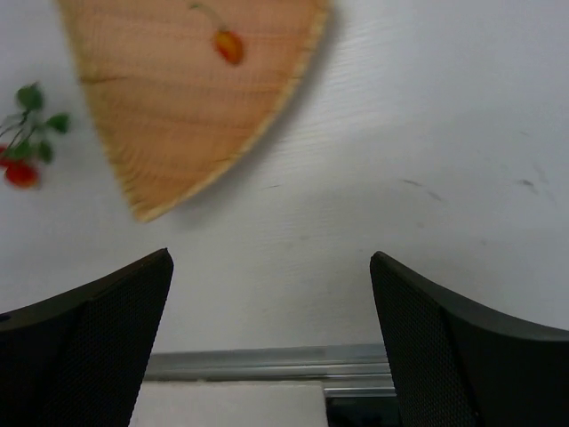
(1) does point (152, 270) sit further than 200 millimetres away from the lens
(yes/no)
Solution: no
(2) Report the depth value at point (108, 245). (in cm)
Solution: 34.9
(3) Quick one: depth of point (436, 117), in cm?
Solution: 26.4
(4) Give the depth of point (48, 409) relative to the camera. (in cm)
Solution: 7.4
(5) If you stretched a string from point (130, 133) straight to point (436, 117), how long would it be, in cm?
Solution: 24.2
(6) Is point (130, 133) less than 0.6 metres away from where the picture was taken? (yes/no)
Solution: yes
